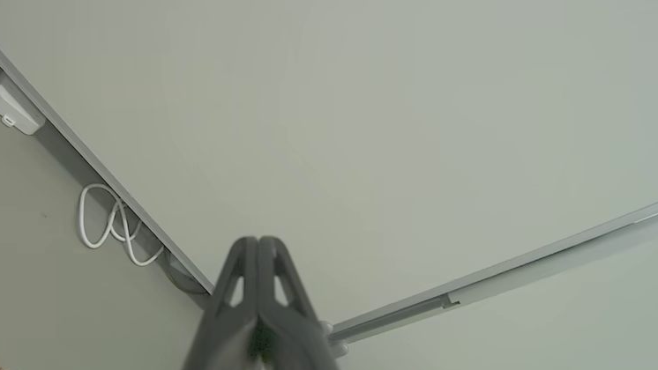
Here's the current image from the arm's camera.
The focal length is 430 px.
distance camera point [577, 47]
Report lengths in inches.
about 27.0 inches
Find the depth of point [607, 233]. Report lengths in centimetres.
about 85.6 centimetres
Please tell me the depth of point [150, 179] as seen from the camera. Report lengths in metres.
about 0.746 metres
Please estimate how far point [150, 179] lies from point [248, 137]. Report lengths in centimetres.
about 19.9 centimetres
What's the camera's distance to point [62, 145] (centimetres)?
about 75.7 centimetres
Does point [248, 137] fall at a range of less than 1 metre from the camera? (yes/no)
yes
